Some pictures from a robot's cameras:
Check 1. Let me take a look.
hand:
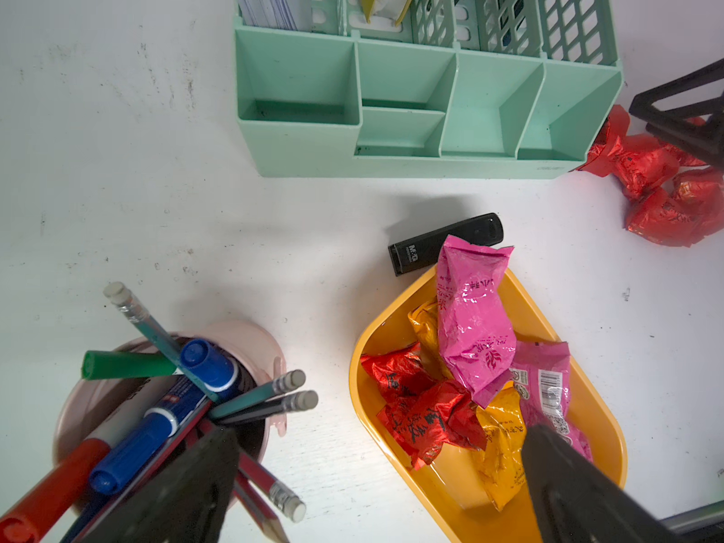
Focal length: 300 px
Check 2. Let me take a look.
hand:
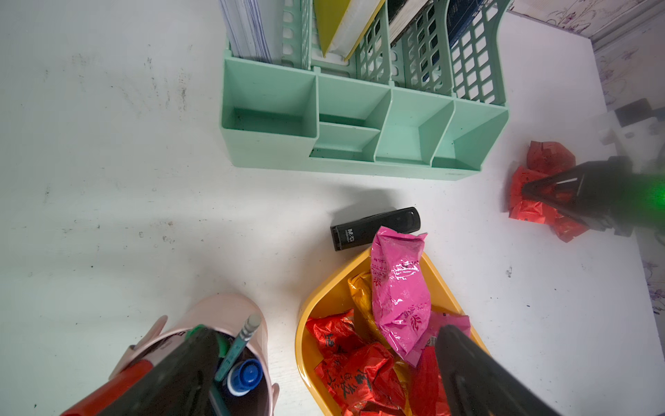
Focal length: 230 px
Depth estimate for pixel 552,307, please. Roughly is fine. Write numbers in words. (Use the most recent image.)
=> Thirty-seven centimetres
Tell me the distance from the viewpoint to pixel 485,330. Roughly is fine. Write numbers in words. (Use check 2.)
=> Thirty-three centimetres
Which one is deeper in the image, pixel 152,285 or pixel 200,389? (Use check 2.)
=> Pixel 152,285
